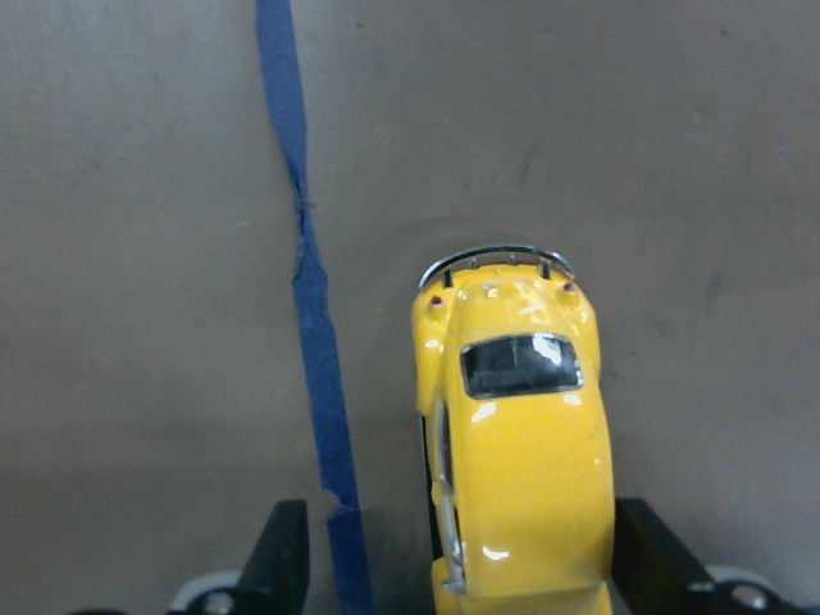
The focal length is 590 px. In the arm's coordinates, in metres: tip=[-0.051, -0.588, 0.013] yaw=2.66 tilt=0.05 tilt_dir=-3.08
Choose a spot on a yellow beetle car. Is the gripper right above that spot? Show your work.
Yellow beetle car: at (505, 327)
Spot straight below the gripper: (457, 526)
Offset right in the picture ~ 0.011 m
Offset up in the picture ~ 0.055 m
Picture right, in the arm's axes = (cos(yaw), sin(yaw)) = (cos(2.66), sin(2.66)) = (-0.886, 0.463)
Picture up, in the arm's axes = (-sin(yaw), cos(yaw)) = (-0.463, -0.886)
Move = offset right * picture right + offset up * picture up = 0.011 * (-0.886, 0.463) + 0.055 * (-0.463, -0.886) = (-0.035, -0.044) m
Target = tip + move = (-0.051, -0.588) + (-0.035, -0.044) = (-0.086, -0.632) m
Length of the move = sqrt((-0.035)**2 + (-0.044)**2) = 0.056 m
Lined up (within 0.02 m)? 0.056 >= 0.02, so no
